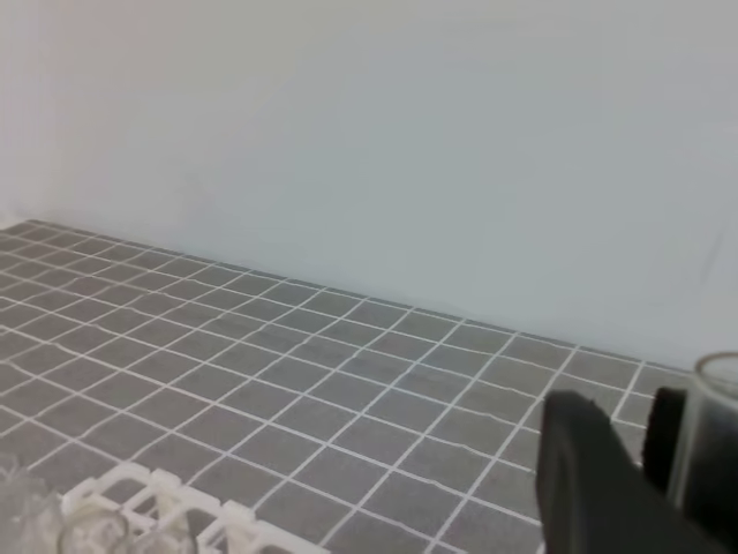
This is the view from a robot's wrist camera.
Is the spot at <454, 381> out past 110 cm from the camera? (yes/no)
No
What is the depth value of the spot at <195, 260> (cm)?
73.7 cm
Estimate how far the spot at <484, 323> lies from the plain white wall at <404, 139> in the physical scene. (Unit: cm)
16.7 cm
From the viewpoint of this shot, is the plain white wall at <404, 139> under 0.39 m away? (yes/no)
No
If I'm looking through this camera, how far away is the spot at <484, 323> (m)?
0.589 m
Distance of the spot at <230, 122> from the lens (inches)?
25.8 in
